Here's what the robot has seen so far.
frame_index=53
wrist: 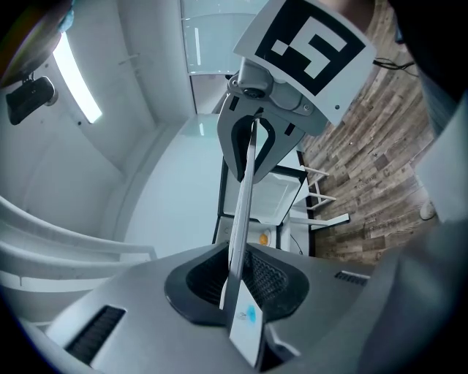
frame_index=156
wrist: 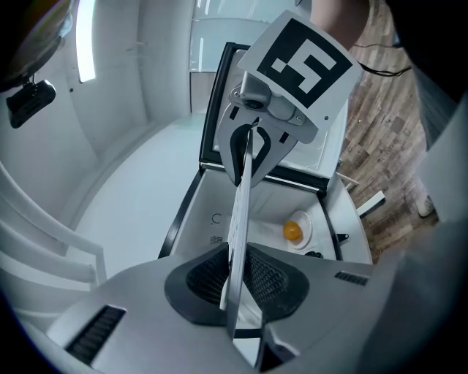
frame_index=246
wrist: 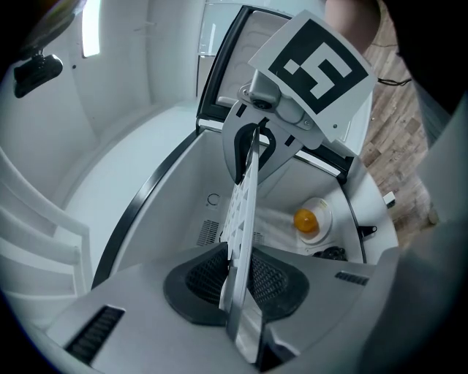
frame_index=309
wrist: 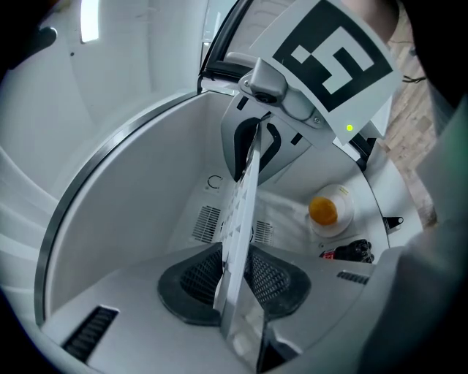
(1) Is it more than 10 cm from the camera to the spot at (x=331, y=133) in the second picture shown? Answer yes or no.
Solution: yes
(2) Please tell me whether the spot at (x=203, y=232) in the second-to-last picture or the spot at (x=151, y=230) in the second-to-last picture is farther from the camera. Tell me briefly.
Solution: Probably the spot at (x=203, y=232) in the second-to-last picture.
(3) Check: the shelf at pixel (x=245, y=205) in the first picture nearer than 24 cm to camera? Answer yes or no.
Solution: yes
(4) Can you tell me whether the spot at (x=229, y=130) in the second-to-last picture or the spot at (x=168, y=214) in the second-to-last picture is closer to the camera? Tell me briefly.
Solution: The spot at (x=229, y=130) in the second-to-last picture, by the look of it.
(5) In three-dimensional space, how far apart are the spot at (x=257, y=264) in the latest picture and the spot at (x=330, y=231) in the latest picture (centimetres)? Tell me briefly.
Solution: That's roughly 27.6 cm.
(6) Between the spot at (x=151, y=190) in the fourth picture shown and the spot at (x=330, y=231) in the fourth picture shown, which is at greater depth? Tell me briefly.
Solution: The spot at (x=330, y=231) in the fourth picture shown, I'd say.
